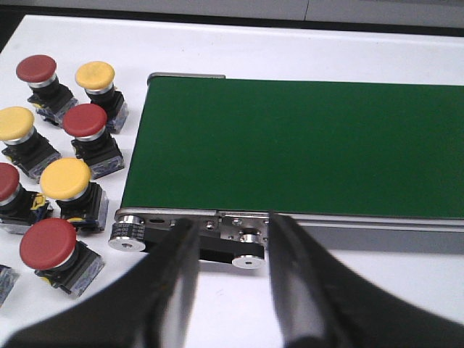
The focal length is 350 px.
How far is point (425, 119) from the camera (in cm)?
33.7
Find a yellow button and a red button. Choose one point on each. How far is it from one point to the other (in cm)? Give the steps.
Yellow button: at (65, 177), depth ≈ 28.6 cm
Red button: at (47, 244), depth ≈ 25.6 cm
Gap across the image ≈ 4.6 cm
Depth gap = 28.6 − 25.6 = 3.0 cm
Distance = √(gap across the image² + depth gap²) = √(4.6² + 3.0²) = 5.5 cm
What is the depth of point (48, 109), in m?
0.384
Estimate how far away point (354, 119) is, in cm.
33.5
